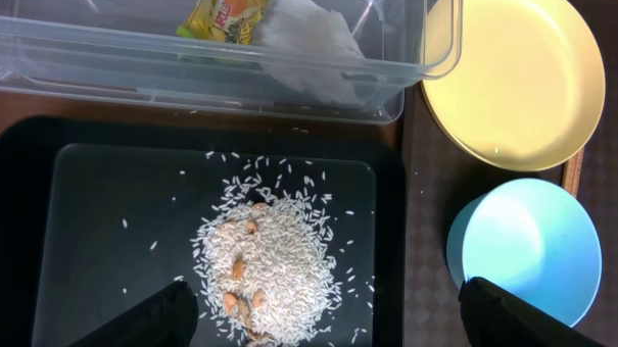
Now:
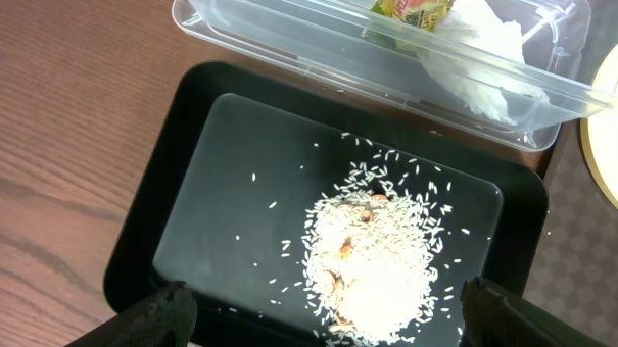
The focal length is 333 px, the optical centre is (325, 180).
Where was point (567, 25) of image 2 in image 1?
[387, 3]
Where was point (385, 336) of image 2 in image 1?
[303, 334]
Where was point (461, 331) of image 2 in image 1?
[371, 304]
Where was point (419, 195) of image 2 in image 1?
[298, 192]
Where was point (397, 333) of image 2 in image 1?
[314, 327]
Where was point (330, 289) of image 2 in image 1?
[235, 309]
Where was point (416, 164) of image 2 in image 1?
[287, 164]
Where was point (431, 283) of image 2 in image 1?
[332, 270]
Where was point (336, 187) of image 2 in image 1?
[215, 208]
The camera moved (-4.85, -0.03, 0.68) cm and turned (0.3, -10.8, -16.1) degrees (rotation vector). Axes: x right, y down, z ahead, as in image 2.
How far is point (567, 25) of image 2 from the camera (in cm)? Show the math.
Same point in image 1: (387, 3)
Lens distortion: small
Without the rotation = (387, 3) rotated by (-0.3, 10.8, 16.1) degrees = (505, 28)
Parallax in x = 505 - 567 = -62 px
Pixels from centre = 505 - 325 = 180 px
Depth = (focal length × move right - pixels from centre × move ahead) / parallax = (333 × (-4.85) - 180 × 0.68) / (-62) = (-1615.05 - 122.4) / (-62) = -1737.45 / (-62) = 28.0 cm
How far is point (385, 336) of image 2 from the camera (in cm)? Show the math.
Same point in image 1: (303, 334)
Lens distortion: small
Without the rotation = (303, 334) rotated by (-0.3, 10.8, 16.1) degrees = (323, 332)
Parallax in x = 323 - 385 = -62 px
Pixels from centre = 323 - 325 = -2 px
Depth = (focal length × move right - pixels from centre × move ahead) / parallax = (333 × (-4.85) - (-2) × 0.68) / (-62) = (-1615.05 - (-1.36)) / (-62) = -1613.69 / (-62) = 26.0 cm
